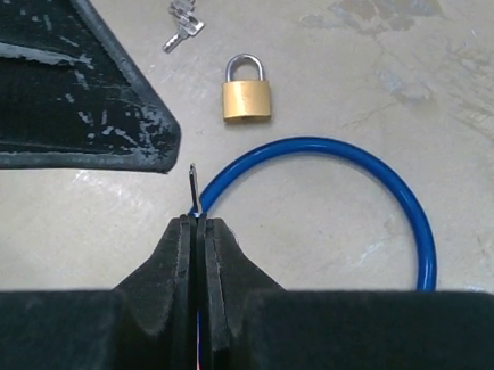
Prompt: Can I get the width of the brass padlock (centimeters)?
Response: 3.5 centimeters

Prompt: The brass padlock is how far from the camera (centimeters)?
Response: 38.4 centimeters

